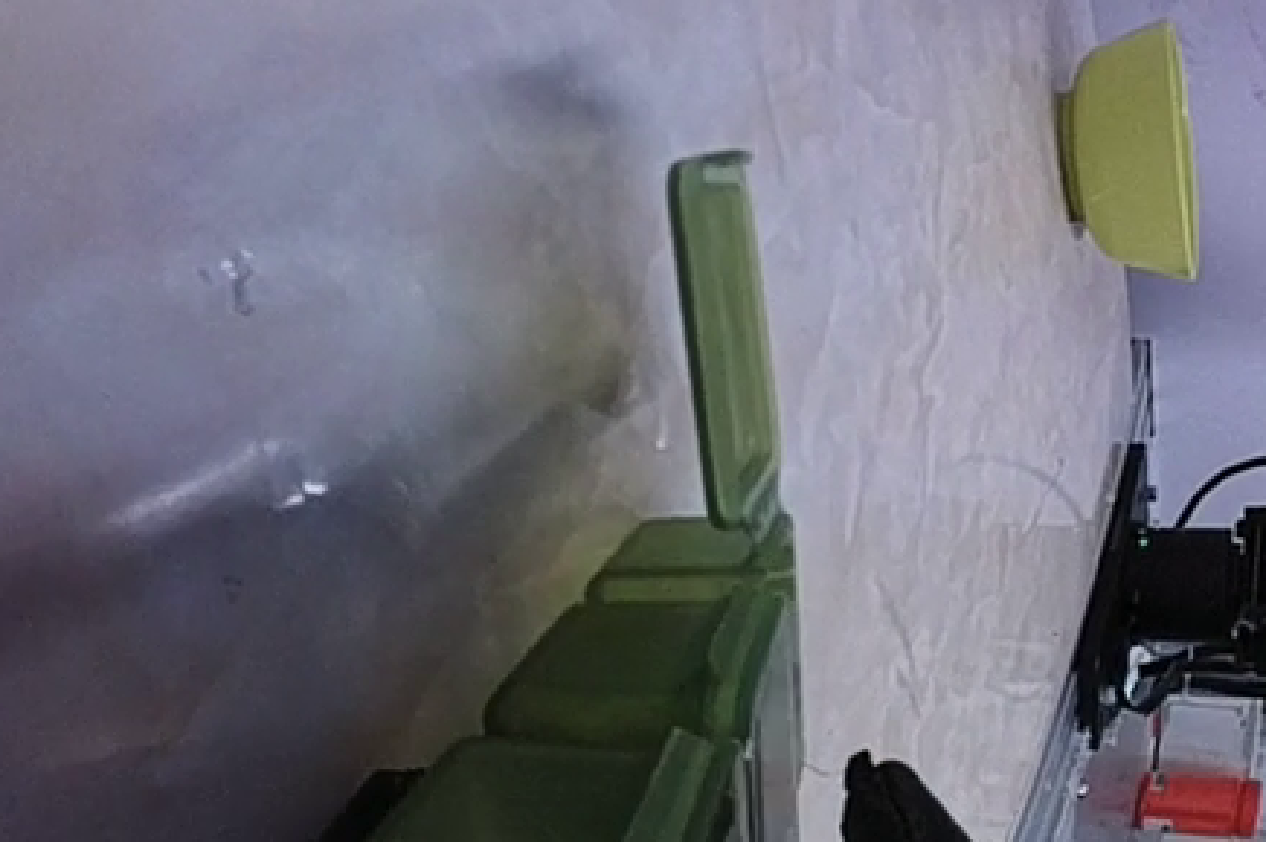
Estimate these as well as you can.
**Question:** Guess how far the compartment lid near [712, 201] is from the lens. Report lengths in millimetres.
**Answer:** about 113mm

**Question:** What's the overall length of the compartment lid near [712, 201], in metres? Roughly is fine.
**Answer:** about 0.04m

